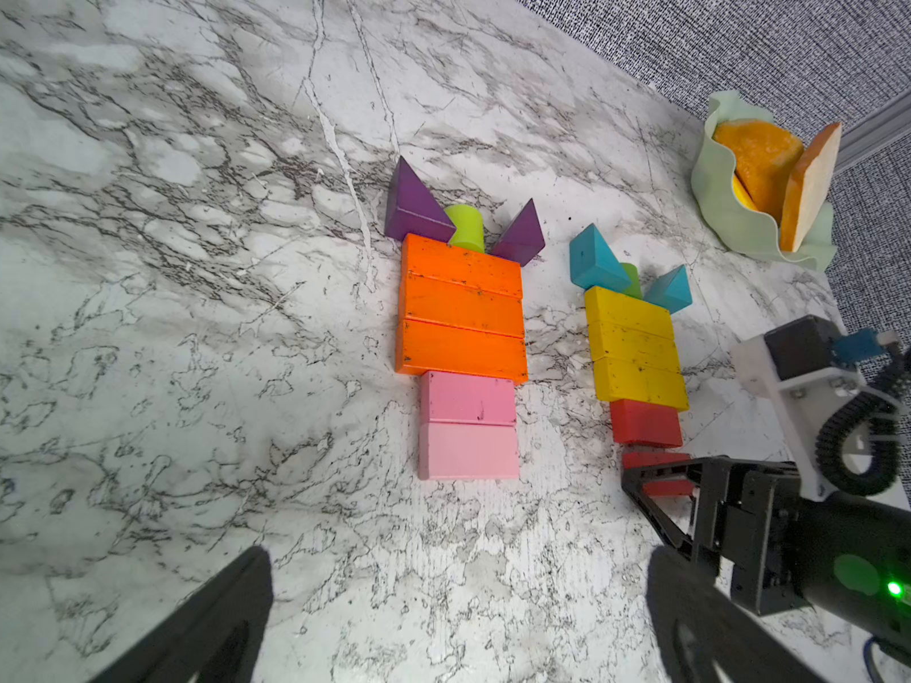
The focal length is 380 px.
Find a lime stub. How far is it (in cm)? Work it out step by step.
Pixel: (466, 228)
Endpoints: (462, 204), (467, 249)
Size in the image = √((467 - 462)² + (249 - 204)²) = 45 px
Actual size ≈ 3.2 cm
Distance = focal length · actual size / size in the image = 380 · 3.2 / 45 = 27.0 cm
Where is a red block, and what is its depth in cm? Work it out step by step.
Pixel: (645, 423)
Endpoints: (644, 445), (647, 403)
Size in the image = √((647 - 644)² + (445 - 403)²) = 42 px
Actual size ≈ 3.1 cm
Distance = focal length · actual size / size in the image = 380 · 3.1 / 42 = 28.0 cm
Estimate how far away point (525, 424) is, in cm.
26.0
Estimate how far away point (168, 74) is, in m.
0.226
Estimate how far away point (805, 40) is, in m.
0.498
